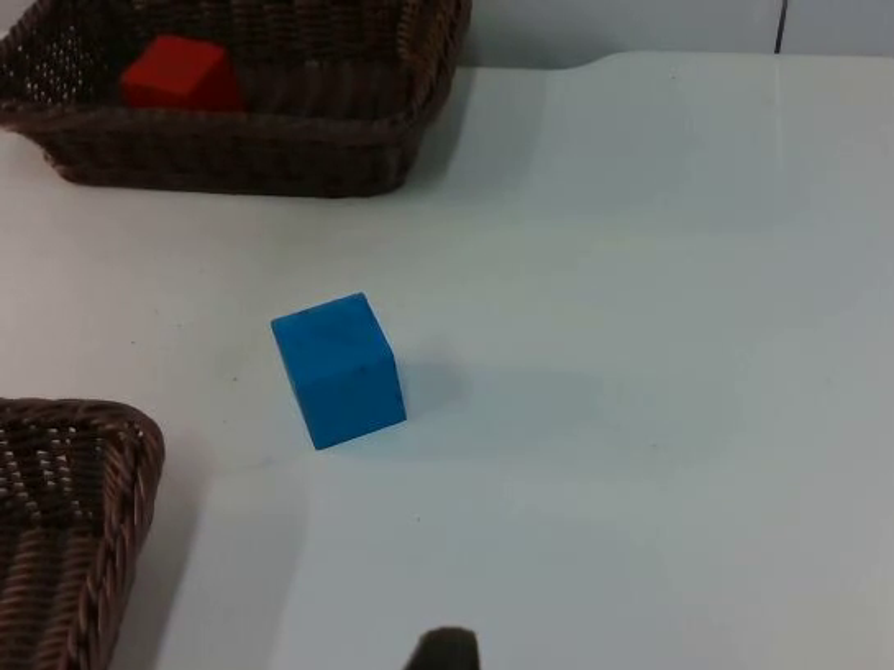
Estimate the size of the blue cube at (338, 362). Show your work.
Actual size ~ 6.8 cm
Edge pixels: (320, 305), (363, 435)
Size in pixels = sqrt((363 - 320)**2 + (435 - 305)**2) = 137 px
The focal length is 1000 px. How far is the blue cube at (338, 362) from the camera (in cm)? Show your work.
Depth = focal length * actual size / size in pixels = 1000 * 6.8 / 137 = 49.6 cm
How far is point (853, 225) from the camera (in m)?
0.60
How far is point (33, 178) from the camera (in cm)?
66.4
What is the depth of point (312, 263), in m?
0.60
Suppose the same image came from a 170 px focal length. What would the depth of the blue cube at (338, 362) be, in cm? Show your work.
Depth = focal length * actual size / size in pixels = 170 * 6.8 / 137 = 8.4 cm
